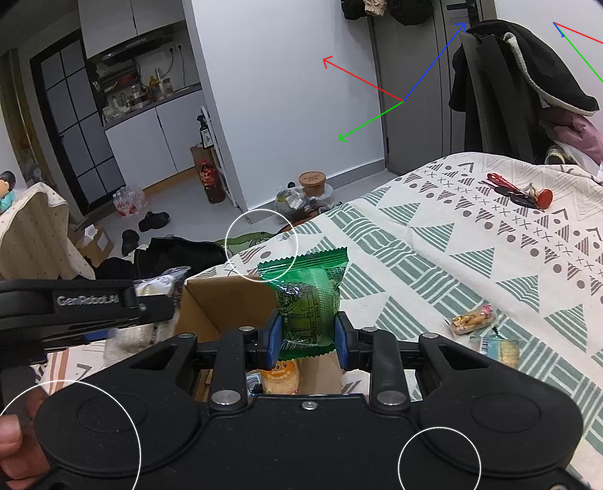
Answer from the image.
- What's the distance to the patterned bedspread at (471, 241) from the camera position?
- 36.0 centimetres
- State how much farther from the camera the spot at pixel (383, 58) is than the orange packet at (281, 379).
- 99.8 centimetres
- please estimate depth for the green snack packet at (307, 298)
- 12.4 centimetres
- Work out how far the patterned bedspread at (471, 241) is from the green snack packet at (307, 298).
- 33.4 centimetres
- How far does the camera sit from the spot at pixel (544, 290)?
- 25.5 centimetres
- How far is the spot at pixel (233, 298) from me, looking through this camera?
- 27.2 centimetres
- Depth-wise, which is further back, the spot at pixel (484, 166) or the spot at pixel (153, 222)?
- the spot at pixel (153, 222)
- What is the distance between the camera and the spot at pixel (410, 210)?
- 45.0 centimetres
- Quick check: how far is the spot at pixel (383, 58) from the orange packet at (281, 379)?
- 155.9 centimetres
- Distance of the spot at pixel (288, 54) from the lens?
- 107.3 centimetres
